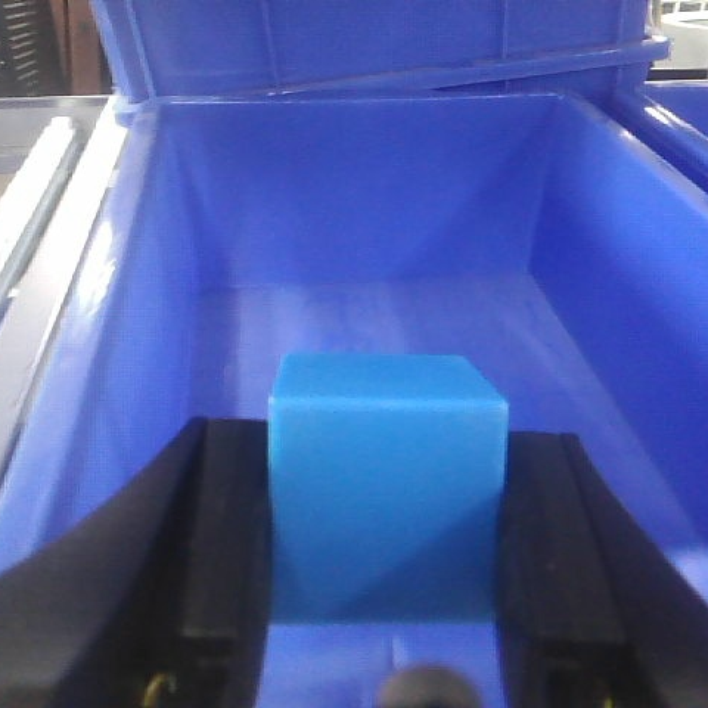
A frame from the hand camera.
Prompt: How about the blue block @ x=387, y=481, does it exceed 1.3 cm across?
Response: yes

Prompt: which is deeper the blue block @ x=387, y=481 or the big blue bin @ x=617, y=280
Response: big blue bin

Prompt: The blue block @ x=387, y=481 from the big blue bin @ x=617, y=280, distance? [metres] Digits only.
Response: 0.461

